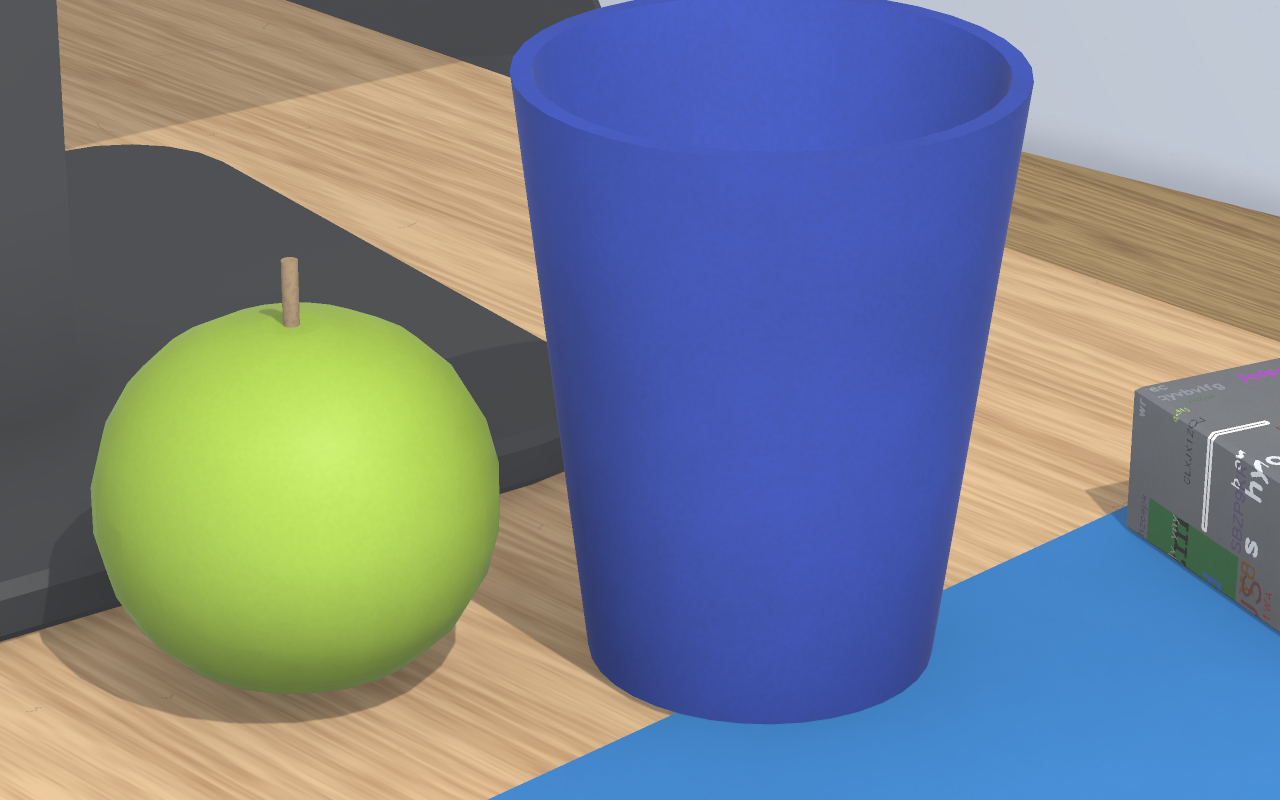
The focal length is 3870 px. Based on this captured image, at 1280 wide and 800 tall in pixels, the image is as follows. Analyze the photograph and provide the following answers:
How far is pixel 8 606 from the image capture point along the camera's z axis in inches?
23.38

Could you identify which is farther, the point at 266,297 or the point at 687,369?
the point at 266,297

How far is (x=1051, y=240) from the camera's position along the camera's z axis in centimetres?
331.3

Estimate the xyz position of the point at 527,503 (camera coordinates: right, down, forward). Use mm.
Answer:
(-19, 17, 645)

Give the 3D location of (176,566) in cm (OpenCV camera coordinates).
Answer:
(-6.7, 2.4, 55.5)

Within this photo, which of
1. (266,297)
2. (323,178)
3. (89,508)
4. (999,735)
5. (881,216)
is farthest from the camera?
(323,178)

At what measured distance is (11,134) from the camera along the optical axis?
63.0 cm

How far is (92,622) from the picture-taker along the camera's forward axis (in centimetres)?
60.4

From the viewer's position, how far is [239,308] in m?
0.696

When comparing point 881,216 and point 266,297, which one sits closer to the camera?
point 881,216

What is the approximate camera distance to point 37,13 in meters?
0.625

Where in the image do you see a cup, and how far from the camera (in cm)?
(766,331), 53.9 cm

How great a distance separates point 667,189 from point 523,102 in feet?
0.098

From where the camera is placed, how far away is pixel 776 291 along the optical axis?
53.5 centimetres

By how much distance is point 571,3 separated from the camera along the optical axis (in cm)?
241.6

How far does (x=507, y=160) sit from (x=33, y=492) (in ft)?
0.645

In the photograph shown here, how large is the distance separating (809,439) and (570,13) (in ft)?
6.125

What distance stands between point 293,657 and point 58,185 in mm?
117
